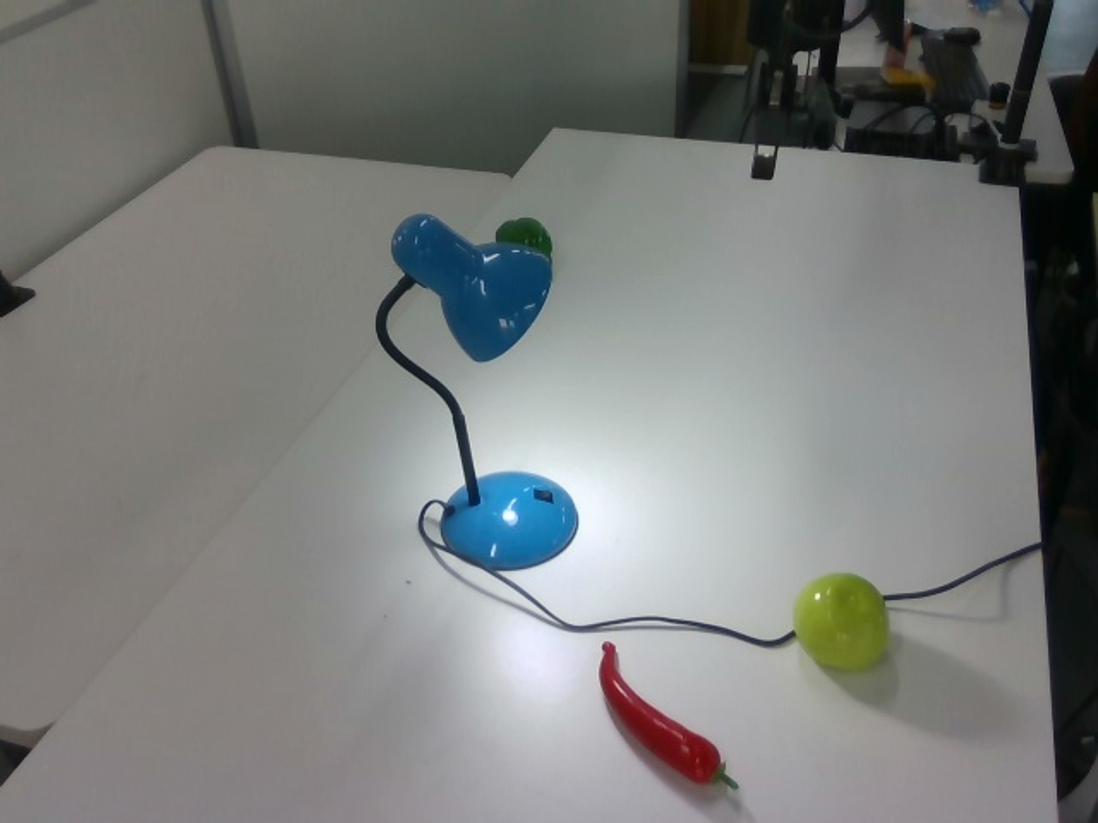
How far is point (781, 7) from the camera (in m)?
0.927
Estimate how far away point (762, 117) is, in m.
0.965
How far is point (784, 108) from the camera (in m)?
0.947
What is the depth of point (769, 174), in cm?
103.2
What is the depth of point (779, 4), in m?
0.926
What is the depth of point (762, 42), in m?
0.949
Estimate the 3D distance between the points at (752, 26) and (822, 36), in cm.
6.4
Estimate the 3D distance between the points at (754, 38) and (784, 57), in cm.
3.4
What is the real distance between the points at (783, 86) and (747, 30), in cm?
6.3
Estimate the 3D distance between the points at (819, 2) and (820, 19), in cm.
1.6
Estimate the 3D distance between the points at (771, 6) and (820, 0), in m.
0.043
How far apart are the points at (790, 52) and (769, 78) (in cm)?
2.8
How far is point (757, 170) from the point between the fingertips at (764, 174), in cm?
1.7
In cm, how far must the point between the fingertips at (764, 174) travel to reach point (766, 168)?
1.8
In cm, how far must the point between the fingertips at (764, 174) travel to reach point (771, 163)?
2.2
